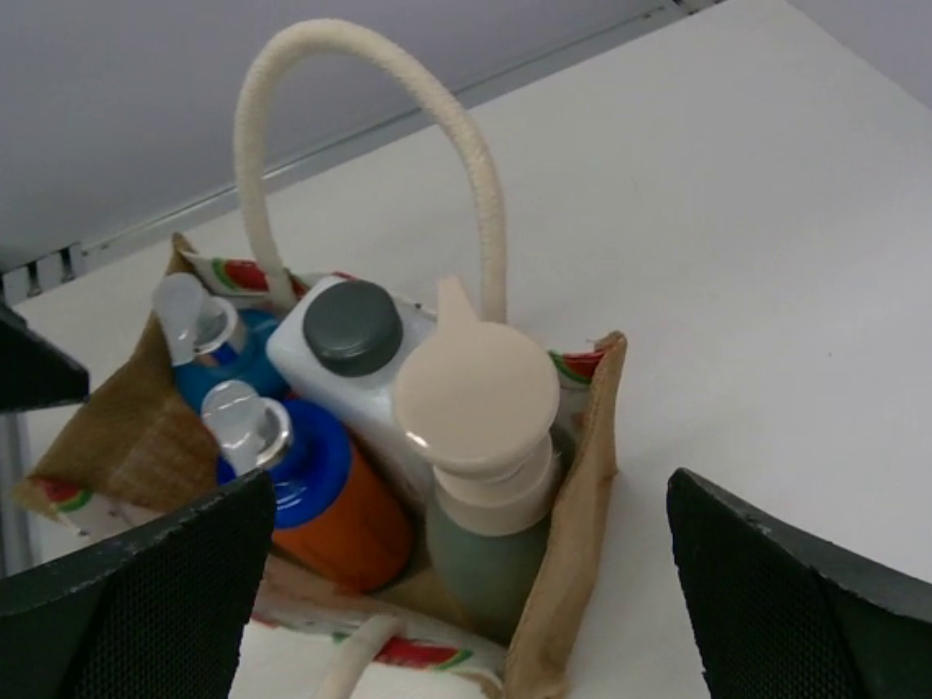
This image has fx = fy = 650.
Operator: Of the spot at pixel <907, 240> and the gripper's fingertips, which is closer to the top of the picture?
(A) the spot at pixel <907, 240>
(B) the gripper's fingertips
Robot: (A) the spot at pixel <907, 240>
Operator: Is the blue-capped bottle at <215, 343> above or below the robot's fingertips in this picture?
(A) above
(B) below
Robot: (A) above
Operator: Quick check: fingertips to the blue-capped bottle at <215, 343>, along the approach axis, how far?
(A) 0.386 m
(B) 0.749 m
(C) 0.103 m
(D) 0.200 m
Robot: (C) 0.103 m
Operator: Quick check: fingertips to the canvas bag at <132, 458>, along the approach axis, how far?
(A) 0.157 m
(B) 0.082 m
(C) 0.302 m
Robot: (B) 0.082 m
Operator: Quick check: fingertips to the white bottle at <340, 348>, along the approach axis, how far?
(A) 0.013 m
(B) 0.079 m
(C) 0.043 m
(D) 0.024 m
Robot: (B) 0.079 m
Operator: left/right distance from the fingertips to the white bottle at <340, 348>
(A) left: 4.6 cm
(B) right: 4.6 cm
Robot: (A) left: 4.6 cm
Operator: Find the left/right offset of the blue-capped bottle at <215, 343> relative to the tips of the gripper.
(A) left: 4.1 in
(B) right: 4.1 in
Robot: (A) left: 4.1 in
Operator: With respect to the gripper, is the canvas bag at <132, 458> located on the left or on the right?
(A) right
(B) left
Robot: (B) left
